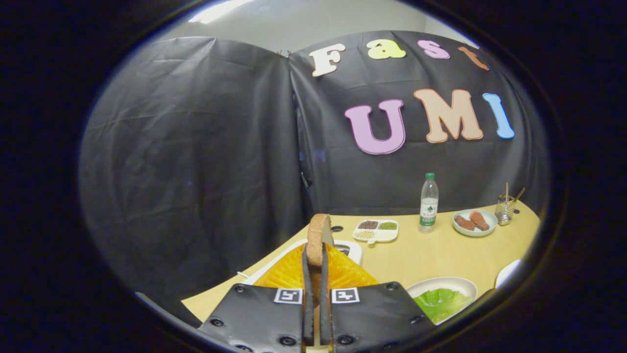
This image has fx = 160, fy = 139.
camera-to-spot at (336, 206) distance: 955 millimetres
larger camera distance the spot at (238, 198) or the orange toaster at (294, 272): The spot at (238, 198)
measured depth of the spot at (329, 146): 899 millimetres
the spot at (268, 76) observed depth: 716 millimetres
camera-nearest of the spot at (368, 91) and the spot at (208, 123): The spot at (208, 123)
